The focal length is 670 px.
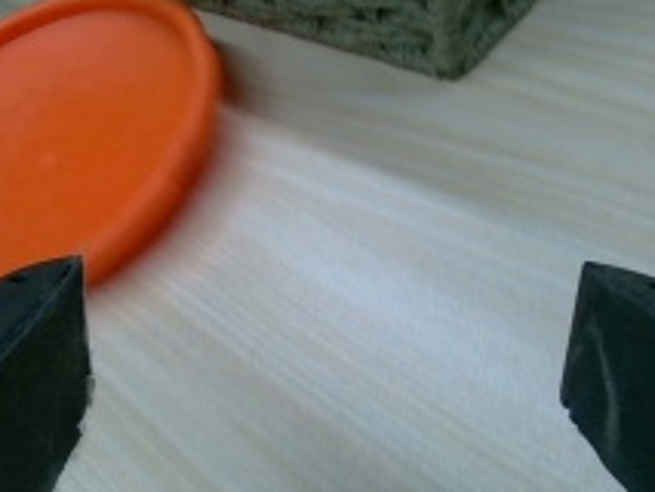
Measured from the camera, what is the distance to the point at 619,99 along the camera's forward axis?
19.5 centimetres

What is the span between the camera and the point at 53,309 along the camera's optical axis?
0.079m

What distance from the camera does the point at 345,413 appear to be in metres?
0.158

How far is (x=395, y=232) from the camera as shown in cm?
18.7

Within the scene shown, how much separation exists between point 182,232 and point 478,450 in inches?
4.34

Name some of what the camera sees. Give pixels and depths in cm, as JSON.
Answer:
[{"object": "plate", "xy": [32, 146], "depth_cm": 24.6}]

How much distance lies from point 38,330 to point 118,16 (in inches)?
8.53

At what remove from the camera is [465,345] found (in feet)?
0.529

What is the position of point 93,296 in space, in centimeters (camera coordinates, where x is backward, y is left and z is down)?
(-20.2, 7.3, 1.6)

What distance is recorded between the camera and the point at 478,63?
22.3 cm

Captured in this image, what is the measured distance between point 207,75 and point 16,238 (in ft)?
0.281

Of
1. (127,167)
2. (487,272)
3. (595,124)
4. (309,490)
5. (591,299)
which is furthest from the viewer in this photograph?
(127,167)

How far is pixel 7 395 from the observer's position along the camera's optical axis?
0.220ft

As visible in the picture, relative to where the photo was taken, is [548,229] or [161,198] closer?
[548,229]

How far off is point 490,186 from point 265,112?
0.086 metres

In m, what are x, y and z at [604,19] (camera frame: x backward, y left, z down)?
(-0.219, -0.086, -0.071)

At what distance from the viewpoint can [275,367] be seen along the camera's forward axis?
17.0 centimetres

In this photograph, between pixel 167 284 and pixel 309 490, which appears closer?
pixel 309 490
